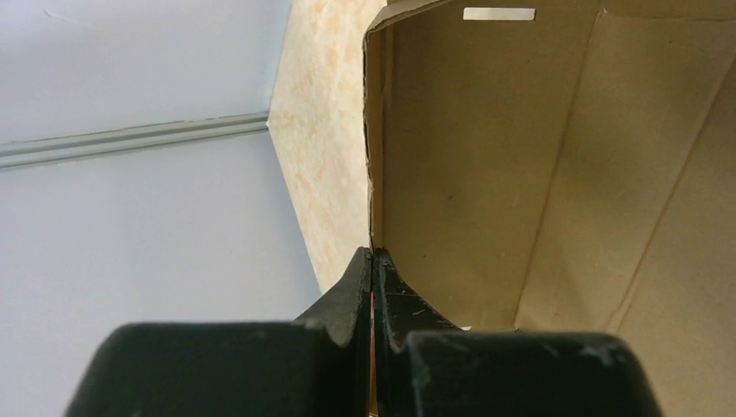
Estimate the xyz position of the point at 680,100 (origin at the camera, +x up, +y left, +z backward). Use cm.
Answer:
(3.9, -10.9, -13.2)

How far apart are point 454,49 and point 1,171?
29.01 inches

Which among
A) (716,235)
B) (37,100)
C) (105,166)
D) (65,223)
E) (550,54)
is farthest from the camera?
(105,166)

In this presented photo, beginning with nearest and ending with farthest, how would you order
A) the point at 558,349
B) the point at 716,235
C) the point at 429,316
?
1. the point at 558,349
2. the point at 429,316
3. the point at 716,235

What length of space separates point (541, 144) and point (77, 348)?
2.194ft

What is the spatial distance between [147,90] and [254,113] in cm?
19.2

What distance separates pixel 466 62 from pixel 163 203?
24.72 inches

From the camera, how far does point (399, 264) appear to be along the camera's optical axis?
0.193m

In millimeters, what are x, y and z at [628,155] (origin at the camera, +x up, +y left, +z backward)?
(21, -103, -150)

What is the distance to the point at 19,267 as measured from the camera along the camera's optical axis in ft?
1.788

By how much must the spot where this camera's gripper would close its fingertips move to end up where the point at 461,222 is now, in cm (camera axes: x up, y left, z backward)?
(1.2, -4.3, -3.9)

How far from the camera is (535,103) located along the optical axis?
0.540 feet

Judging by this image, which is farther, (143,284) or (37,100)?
(143,284)

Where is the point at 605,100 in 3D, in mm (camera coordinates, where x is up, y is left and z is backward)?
(45, -95, -153)

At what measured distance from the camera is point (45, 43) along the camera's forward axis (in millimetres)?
431

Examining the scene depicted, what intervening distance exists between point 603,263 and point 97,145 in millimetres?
726

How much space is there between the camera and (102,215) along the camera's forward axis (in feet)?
1.970

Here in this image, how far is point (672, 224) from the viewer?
14.2 centimetres

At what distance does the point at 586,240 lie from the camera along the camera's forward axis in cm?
17.3

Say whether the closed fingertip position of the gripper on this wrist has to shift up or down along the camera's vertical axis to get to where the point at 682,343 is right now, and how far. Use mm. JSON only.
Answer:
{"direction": "down", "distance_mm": 35}

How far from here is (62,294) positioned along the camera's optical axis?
1.811 ft

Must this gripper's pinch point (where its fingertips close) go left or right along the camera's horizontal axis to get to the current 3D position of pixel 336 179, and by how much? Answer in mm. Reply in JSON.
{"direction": "left", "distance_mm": 46}

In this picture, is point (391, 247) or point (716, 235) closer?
point (716, 235)

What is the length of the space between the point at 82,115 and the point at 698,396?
0.739 meters

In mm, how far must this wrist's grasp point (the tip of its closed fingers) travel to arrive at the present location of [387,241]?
37

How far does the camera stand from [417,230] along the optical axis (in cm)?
18.6

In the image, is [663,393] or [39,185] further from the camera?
[39,185]
